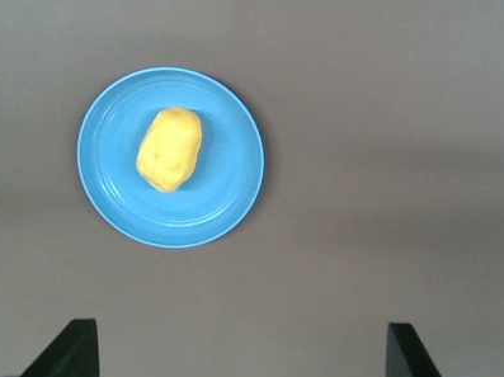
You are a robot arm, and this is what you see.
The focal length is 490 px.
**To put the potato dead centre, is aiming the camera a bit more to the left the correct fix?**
yes

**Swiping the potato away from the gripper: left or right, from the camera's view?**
left

